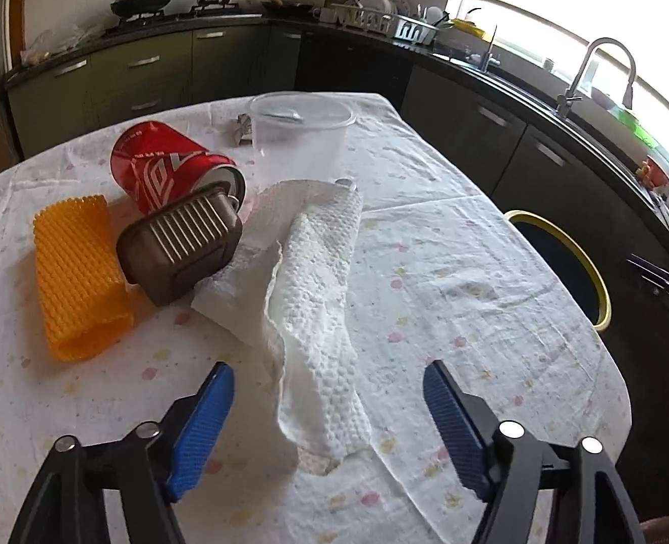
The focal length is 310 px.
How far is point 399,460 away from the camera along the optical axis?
13.7 centimetres

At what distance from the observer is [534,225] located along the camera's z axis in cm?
44.5

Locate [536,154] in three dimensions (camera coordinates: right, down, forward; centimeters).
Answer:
(51.9, -30.8, 63.6)

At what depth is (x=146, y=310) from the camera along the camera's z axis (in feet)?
0.534

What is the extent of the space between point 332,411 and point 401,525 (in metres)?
0.082

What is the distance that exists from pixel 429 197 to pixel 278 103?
0.702 ft

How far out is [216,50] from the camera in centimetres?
109.9

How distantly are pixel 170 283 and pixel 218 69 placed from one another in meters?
1.500

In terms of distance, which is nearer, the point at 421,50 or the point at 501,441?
the point at 501,441

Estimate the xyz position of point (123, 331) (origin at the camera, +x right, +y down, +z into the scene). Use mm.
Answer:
(-118, 32, 143)

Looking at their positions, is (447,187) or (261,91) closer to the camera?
(447,187)

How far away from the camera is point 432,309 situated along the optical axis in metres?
0.206

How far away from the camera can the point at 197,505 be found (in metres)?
0.103

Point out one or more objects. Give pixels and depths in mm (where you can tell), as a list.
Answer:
- clear plastic tub [303, 129]
- bin [600, 285]
- orange foam net [74, 274]
- table [479, 310]: 215 mm
- brown ribbed tray [182, 250]: 133 mm
- red soda can [171, 168]: 166 mm

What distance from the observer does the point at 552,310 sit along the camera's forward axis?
235 millimetres

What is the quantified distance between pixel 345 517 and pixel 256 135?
23.5cm

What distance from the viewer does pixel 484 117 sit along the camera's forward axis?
27.73 inches

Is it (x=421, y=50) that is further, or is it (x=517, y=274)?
(x=421, y=50)
